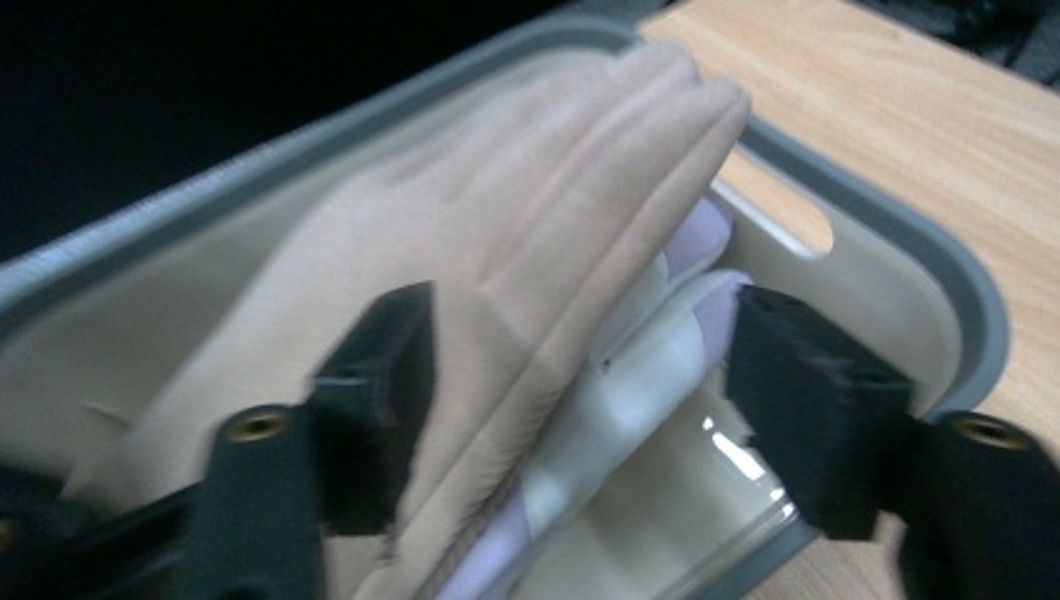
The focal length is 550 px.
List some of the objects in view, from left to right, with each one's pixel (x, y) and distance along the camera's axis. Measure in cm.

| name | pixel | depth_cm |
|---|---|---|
| gray plastic bin | [93, 323] | 19.3 |
| white and purple cloth | [673, 326] | 15.6 |

